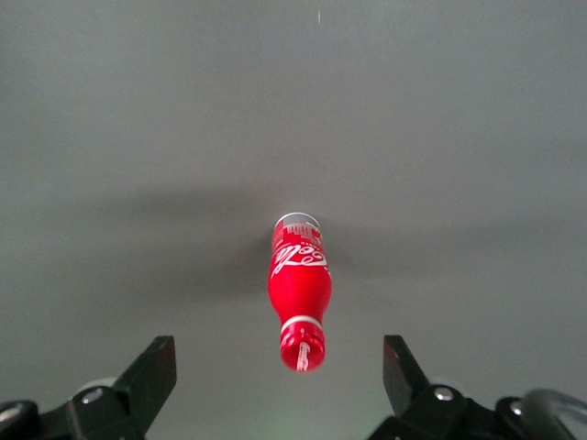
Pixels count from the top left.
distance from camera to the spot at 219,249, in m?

0.382 m

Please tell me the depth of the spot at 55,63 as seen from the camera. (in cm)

31.7 cm

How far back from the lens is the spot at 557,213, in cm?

38.0 cm

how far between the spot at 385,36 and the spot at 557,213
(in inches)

10.4 in

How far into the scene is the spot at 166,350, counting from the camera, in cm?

13.4 cm

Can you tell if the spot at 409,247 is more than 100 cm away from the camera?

No

